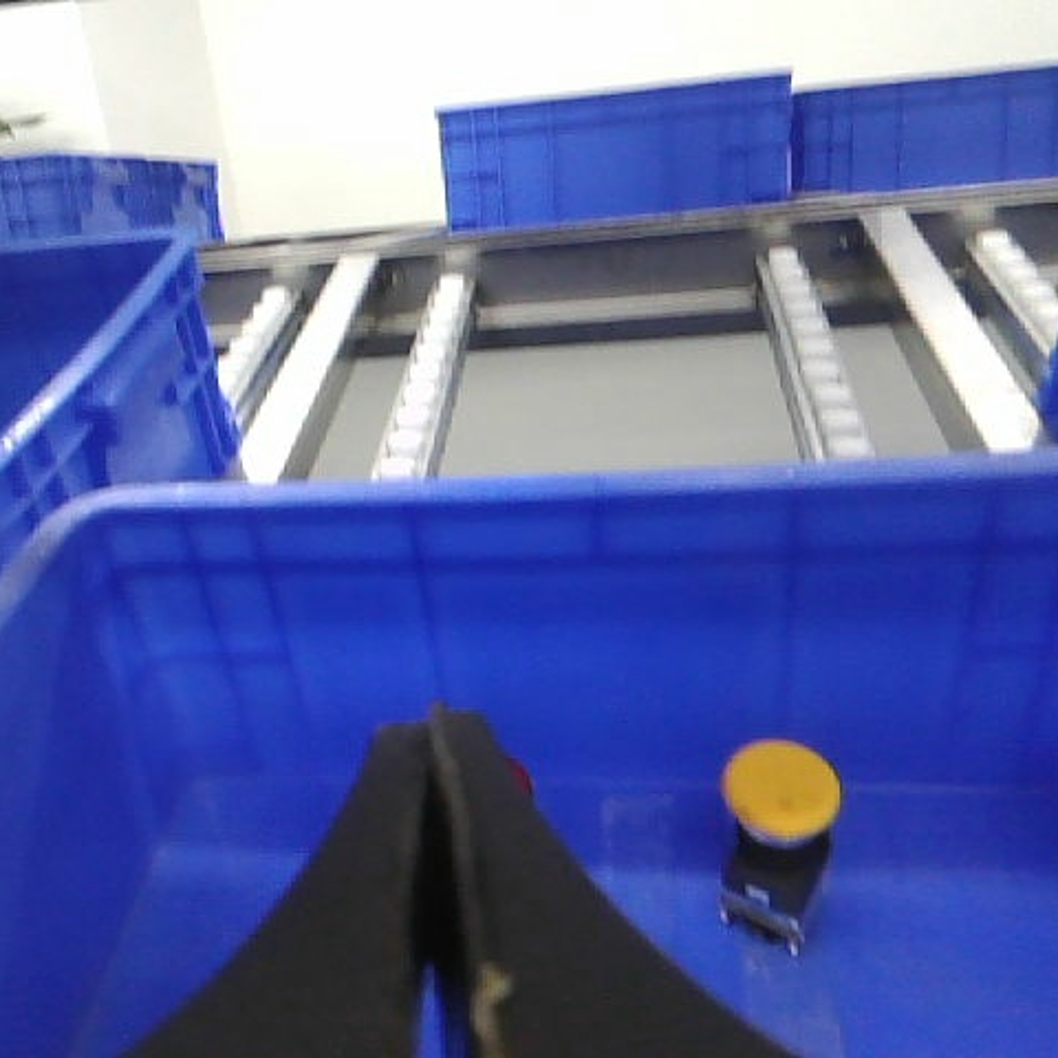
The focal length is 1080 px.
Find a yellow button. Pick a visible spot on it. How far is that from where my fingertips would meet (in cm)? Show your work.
Where the fingertips would meet: at (437, 801), depth ≈ 11.7 cm
Yellow button: at (781, 787), depth ≈ 37.6 cm
Forward = object depth - fingertip depth = 37.6 - 11.7 = 25.9 cm
Right of the fingertips ≈ 12.5 cm
Down from the fingertips ≈ 6.6 cm
Total distance = √(forward² + right² + down²) = √(25.9² + 12.5² + 6.6²) = 29.5 cm
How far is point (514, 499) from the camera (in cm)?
40.4
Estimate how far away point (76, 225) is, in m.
1.536
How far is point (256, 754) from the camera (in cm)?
50.1
